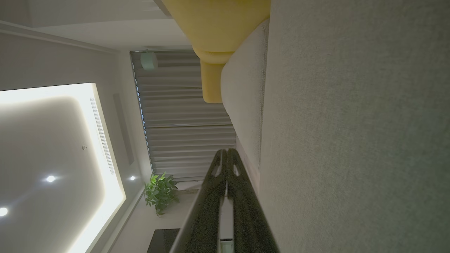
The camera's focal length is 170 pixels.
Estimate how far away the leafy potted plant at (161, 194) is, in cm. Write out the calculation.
Actual size ≈ 75.5 cm
Endpoints: (159, 175), (163, 213)
Size in pixels = √((163 − 159)² + (213 − 175)²) = 38 px
Distance from the camera = focal length × actual size / size in pixels = 170 × 75.5 / 38 = 337.8 cm
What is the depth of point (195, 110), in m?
3.80
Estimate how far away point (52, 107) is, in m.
2.02
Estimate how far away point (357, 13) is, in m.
0.13
